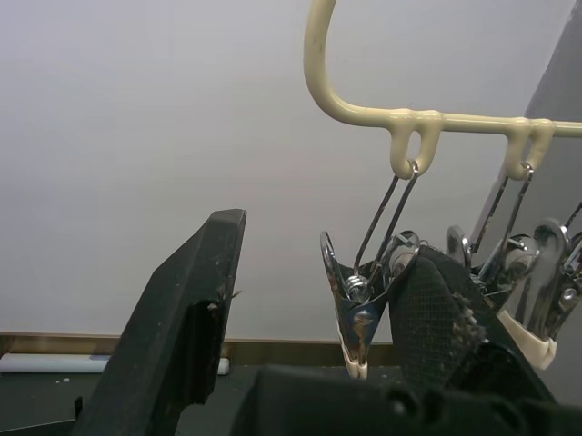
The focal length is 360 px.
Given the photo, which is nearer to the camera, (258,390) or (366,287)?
(258,390)

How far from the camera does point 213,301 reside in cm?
6.5

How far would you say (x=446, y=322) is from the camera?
0.233 ft

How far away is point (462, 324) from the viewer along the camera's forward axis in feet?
0.223

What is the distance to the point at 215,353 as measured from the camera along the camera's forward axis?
7.1cm

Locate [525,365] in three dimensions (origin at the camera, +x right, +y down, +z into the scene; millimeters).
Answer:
(43, 27, 64)

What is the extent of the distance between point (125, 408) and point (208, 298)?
0.073ft

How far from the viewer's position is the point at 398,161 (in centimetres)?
14.0

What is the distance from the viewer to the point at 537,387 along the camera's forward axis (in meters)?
0.064

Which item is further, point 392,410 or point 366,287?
point 366,287

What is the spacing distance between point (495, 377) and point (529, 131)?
16.7 centimetres

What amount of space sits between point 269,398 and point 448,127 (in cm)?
13.6

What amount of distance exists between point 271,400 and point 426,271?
4.8 cm

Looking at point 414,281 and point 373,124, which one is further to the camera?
point 373,124

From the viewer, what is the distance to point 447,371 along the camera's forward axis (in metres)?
0.069

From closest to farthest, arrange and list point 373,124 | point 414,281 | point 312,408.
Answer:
point 312,408 → point 414,281 → point 373,124

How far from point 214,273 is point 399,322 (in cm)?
4.7

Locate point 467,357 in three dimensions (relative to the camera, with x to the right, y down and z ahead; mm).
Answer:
(33, 26, 66)

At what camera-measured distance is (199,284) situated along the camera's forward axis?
6.7 cm

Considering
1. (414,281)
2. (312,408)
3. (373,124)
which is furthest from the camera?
(373,124)

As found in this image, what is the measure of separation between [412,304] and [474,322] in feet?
0.057

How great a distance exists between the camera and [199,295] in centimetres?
6.5

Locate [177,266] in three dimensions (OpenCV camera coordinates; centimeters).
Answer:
(-2.3, 1.0, 7.4)
